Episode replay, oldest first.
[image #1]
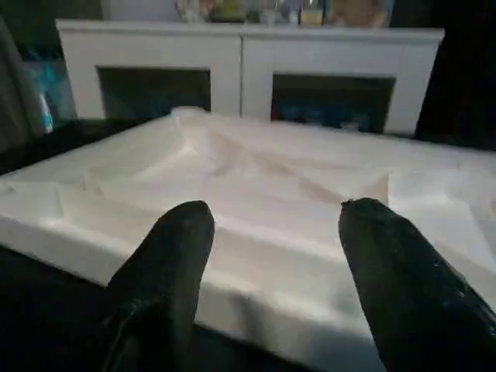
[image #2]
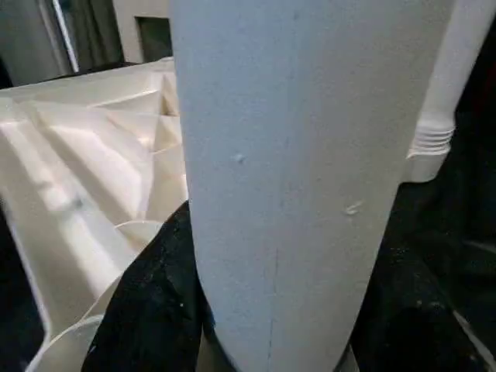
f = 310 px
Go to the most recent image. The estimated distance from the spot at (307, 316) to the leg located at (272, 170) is 34 mm.
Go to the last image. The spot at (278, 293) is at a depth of 61 mm.
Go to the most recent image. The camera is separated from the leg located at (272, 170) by 50 mm.
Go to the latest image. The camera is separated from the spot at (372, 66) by 43 mm.
